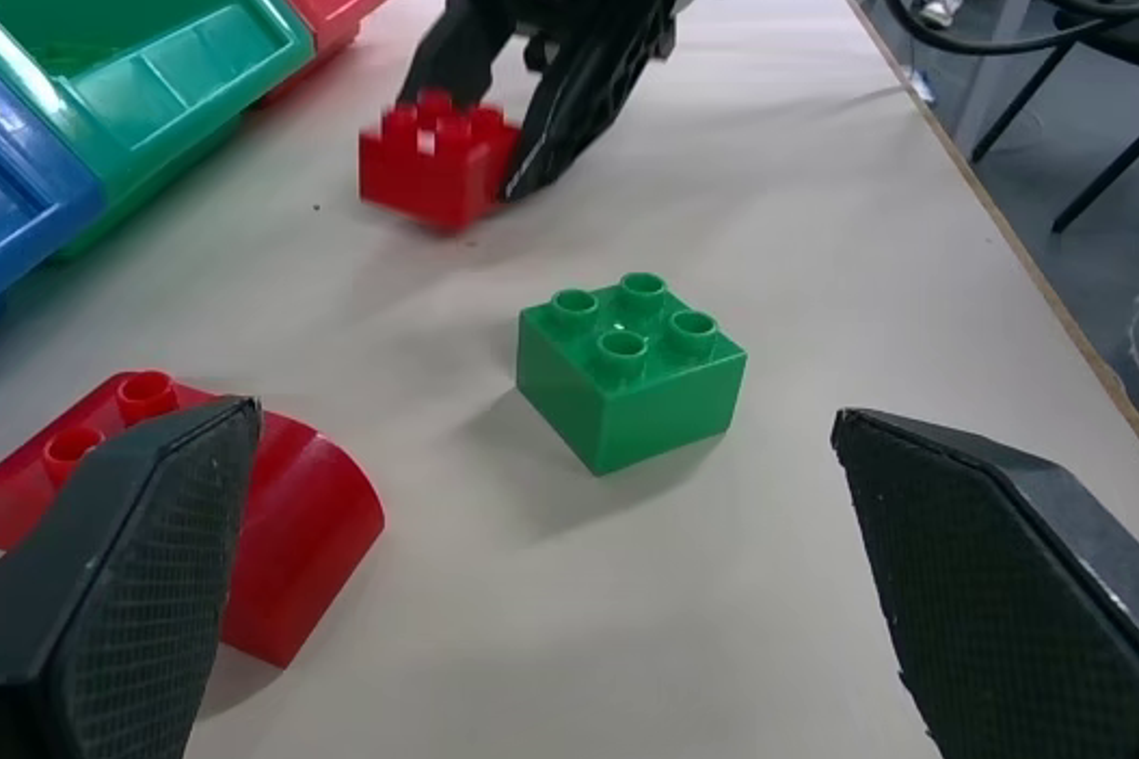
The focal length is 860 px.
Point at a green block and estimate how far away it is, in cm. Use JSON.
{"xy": [632, 375], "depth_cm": 15.2}
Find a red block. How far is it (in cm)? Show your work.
Position in the image: (435, 161)
Edge pixels: (362, 138), (501, 179)
Size in pixels = √((501 - 362)² + (179 - 138)²) = 145 px
Actual size ≈ 3.9 cm
Depth = focal length · actual size / size in pixels = 860 · 3.9 / 145 = 23.1 cm
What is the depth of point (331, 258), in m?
0.22
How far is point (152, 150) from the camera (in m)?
0.20
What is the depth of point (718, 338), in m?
0.16
